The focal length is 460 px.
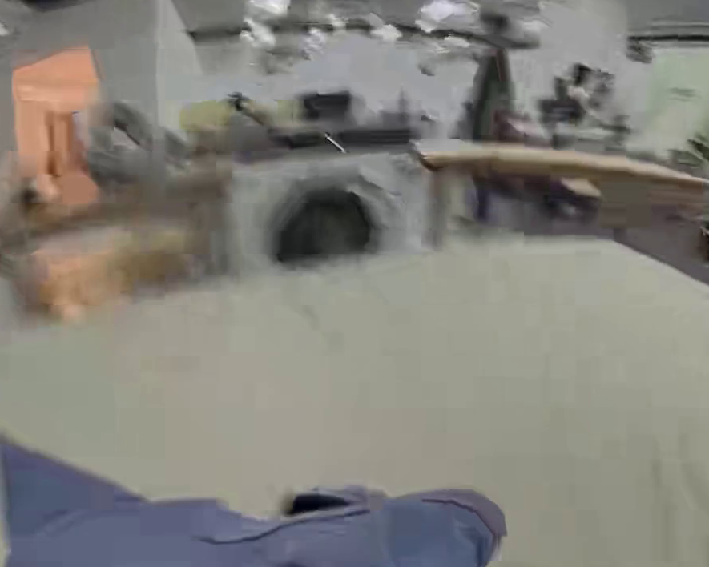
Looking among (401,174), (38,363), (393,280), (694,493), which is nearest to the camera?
(694,493)

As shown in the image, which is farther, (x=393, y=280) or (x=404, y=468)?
(x=393, y=280)

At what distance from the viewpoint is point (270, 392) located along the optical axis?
1.479 feet

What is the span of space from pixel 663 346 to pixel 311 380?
47.4cm

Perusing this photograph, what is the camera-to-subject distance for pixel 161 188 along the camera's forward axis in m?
1.374

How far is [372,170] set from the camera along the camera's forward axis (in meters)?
1.453

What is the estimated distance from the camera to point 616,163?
1706 millimetres

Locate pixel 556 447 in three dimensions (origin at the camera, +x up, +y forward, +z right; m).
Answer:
(-0.140, 0.356, 0.178)

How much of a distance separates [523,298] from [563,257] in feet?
0.938

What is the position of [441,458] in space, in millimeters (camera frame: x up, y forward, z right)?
(-143, 351, 70)

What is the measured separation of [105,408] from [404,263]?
1.801 feet

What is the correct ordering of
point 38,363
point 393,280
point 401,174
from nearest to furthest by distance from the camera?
point 38,363
point 393,280
point 401,174

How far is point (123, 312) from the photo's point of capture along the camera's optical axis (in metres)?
0.674

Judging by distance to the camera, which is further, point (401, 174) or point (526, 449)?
point (401, 174)

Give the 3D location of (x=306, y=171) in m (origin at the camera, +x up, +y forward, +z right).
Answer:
(0.345, 1.396, -0.150)

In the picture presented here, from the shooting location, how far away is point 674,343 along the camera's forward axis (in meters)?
0.538

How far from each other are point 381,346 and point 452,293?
0.199 metres

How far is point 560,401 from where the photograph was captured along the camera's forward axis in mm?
419

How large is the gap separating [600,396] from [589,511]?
17.1 centimetres

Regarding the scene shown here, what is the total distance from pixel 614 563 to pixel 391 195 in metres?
1.361

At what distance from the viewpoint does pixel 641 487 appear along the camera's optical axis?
0.992 feet

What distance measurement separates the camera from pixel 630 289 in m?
0.732

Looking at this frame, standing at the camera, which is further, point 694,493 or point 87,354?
point 87,354
